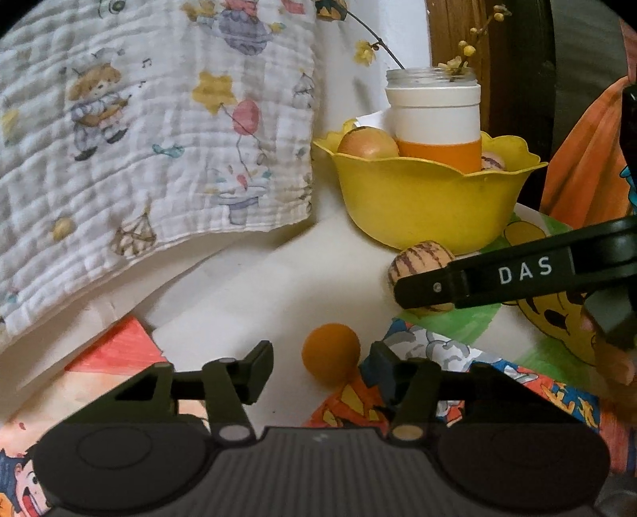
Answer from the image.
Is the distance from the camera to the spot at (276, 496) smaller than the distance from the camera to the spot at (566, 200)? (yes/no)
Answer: yes
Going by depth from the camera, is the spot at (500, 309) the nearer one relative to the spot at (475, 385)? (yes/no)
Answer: no
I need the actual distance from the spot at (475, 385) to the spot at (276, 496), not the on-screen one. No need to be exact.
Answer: 7 centimeters
